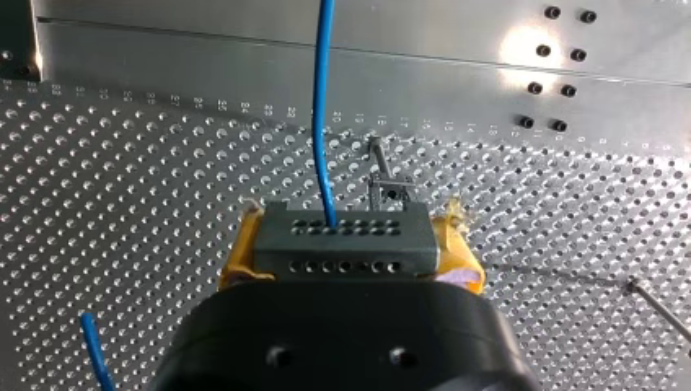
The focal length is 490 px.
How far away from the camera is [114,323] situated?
1.668 ft

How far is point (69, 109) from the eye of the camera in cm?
42.3

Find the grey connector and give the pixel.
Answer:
(341,237)

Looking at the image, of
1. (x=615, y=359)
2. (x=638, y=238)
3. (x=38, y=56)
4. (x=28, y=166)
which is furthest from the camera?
(x=615, y=359)

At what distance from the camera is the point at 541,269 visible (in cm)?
48.9

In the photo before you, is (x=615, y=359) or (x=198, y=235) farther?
(x=615, y=359)

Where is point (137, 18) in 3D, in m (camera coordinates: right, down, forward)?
(-0.167, -0.148, 0.397)

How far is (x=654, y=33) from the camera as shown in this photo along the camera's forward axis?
0.407 m

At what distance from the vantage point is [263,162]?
444 mm

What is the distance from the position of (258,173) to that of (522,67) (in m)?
0.249

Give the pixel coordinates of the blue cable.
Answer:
(320, 106)

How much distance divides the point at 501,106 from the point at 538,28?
0.068 metres

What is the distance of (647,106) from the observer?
43.0 cm

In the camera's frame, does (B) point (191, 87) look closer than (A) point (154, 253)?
Yes

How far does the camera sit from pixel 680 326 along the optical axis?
43.3 cm

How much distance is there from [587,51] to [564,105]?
4.7cm

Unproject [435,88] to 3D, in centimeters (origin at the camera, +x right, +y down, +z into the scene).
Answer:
(8.0, -9.7, 42.1)

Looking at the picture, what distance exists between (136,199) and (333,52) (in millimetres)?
226

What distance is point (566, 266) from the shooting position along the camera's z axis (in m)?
0.489
